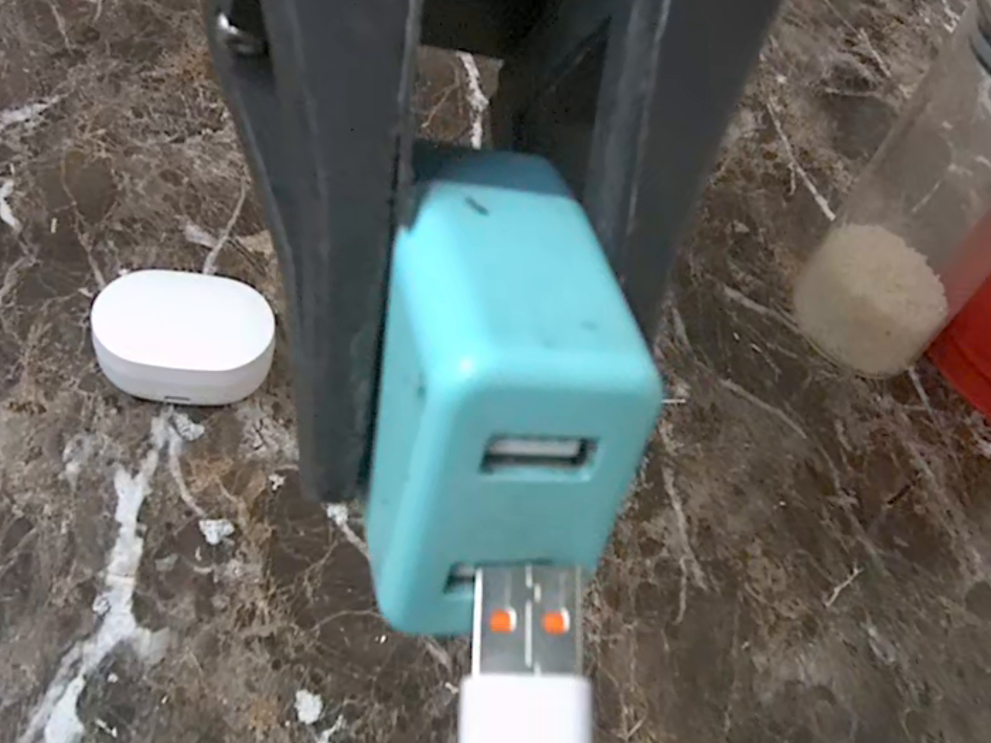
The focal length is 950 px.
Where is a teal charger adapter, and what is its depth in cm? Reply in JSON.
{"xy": [520, 391], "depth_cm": 9.3}
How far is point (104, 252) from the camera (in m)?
0.363
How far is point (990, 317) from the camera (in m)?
0.412
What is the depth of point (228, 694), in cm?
28.1
